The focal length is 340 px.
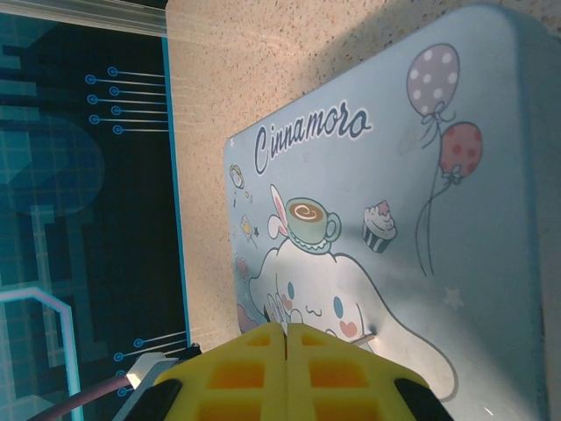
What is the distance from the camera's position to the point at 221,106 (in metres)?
0.418

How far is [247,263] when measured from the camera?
0.616 feet

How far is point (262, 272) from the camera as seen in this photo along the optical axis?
170 mm

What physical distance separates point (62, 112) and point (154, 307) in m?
0.412

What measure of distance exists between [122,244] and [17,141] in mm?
248

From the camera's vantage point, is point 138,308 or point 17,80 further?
point 138,308

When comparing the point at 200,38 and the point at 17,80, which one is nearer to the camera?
the point at 200,38

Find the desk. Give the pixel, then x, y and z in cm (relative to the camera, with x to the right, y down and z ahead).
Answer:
(263, 60), at (-1.7, -14.2, 31.7)

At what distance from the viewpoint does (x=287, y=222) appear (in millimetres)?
144

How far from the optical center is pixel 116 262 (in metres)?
0.672

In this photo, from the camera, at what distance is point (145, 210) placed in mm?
696

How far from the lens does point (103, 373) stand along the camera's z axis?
0.668m

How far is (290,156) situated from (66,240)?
0.635 metres

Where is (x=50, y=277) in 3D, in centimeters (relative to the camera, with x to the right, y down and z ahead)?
(-42.0, 11.5, 61.7)

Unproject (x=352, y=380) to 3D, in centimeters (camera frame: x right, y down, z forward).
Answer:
(1.5, 3.5, 7.2)

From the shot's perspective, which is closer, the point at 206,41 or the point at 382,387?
the point at 382,387

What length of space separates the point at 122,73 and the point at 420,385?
0.751m

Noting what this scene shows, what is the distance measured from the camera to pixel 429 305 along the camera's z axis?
0.086 metres
